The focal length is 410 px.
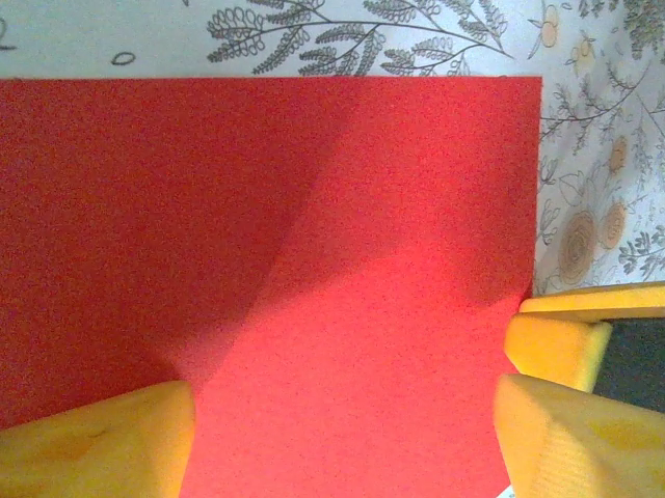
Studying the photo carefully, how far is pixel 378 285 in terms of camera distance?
126 mm

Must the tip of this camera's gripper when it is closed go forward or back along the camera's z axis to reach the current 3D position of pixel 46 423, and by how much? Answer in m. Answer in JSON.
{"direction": "back", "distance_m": 0.022}

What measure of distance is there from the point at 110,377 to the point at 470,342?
12.8cm

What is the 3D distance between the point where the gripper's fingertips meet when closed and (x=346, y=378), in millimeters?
32

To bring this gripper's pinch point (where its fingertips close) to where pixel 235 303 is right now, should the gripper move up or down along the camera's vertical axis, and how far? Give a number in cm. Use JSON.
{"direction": "up", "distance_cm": 2.1}

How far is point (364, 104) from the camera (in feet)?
0.36

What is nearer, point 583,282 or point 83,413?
point 83,413

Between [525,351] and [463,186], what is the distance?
61 millimetres

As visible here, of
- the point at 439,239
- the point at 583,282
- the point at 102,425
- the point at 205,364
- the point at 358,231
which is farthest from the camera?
the point at 583,282

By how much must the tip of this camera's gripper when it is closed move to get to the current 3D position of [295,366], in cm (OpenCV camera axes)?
(-1.3, -0.2, 1.9)

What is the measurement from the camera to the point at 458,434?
0.17m

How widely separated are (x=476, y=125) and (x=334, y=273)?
0.07 meters

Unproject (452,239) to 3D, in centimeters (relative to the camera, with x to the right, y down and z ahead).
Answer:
(4.1, -0.4, 14.4)

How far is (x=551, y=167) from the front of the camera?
174 mm

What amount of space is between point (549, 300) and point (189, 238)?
13.7 cm

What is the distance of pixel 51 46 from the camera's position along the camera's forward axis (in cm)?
7.0

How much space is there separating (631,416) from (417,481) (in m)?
0.11

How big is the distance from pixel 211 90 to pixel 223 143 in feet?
0.04

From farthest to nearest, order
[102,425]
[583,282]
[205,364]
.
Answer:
[583,282]
[205,364]
[102,425]

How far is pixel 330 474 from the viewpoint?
13.0 centimetres

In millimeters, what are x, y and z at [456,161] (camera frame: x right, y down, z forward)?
(41, -30, 137)

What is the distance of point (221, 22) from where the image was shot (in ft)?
0.28

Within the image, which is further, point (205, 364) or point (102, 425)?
point (205, 364)

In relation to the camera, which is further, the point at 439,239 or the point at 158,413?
the point at 439,239

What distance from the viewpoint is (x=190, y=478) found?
0.10m

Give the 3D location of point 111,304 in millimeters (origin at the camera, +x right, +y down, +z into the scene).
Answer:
(-46, 11, 82)

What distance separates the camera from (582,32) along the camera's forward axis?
170 millimetres
